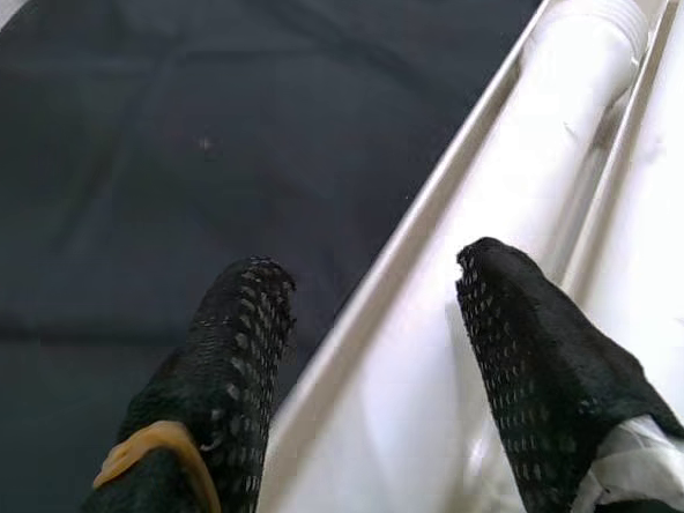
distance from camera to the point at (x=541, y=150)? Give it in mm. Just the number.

140

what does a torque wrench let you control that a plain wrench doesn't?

How tightly a fastener is turned

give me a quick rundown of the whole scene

A gripper with dark, textured fingers is reaching in from the bottom of the frame. On the right, white cylindrical pieces lie in long pale channels running diagonally, and one of them has a ridged end near the top. The left side is mostly a plain, dark, slightly creased surface.

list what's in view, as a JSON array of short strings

["two black textured gripper fingers", "tan rubber band", "whitish tape or wrap", "white tube with ridged end", "white tray-like channel", "dark surface"]

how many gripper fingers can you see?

Two gripper fingers are visible.

